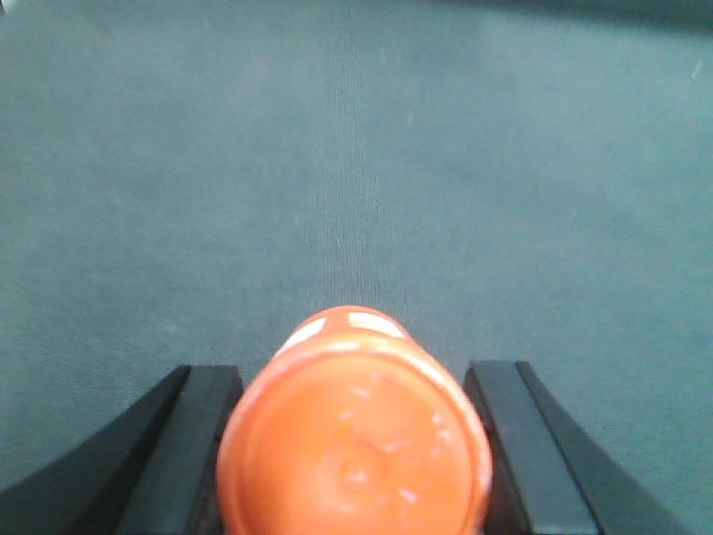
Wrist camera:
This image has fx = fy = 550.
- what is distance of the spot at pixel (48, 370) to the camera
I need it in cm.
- ~32.6 cm.
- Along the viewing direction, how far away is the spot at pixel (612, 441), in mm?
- ~331 mm.
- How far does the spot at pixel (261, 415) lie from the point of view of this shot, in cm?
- ~9.2 cm.
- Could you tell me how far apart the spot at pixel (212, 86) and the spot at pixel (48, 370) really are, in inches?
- ~13.0 in.
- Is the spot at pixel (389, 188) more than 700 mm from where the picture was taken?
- No.
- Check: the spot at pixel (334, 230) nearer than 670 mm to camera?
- Yes.
